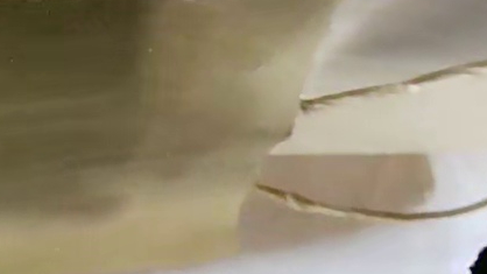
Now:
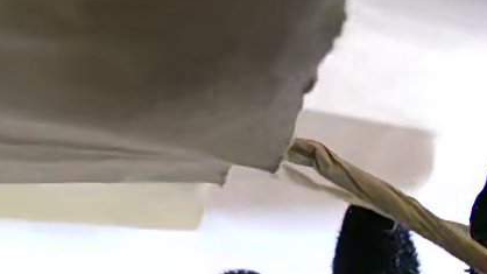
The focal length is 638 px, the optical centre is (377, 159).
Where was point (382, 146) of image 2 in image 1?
[384, 176]
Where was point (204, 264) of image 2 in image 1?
out of view
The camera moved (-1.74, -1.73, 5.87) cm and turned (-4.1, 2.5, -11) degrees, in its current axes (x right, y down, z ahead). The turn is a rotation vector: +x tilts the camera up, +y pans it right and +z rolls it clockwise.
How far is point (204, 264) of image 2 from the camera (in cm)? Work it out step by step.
Match in image 1: out of view, so can't triangulate
Depth by eye ≈ 41.4 cm
